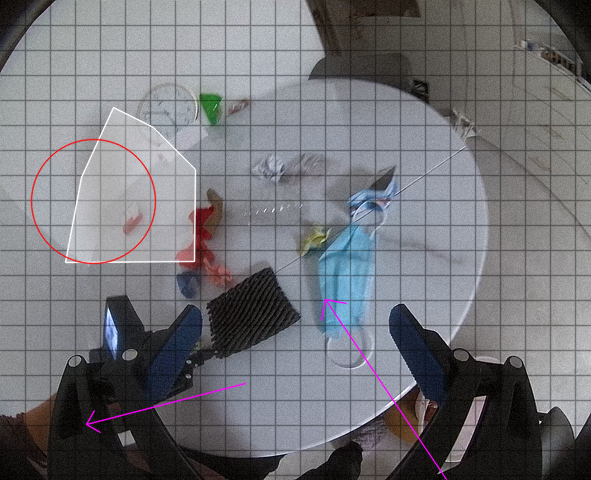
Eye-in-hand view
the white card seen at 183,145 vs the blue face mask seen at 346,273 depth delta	470 millimetres
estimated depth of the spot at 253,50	663 millimetres
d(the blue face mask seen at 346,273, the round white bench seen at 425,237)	137 millimetres
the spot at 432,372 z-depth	64 millimetres
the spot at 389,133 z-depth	446 millimetres
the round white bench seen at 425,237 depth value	293 millimetres
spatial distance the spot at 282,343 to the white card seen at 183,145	802 millimetres
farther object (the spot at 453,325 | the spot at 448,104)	the spot at 448,104
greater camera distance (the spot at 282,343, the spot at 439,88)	the spot at 439,88
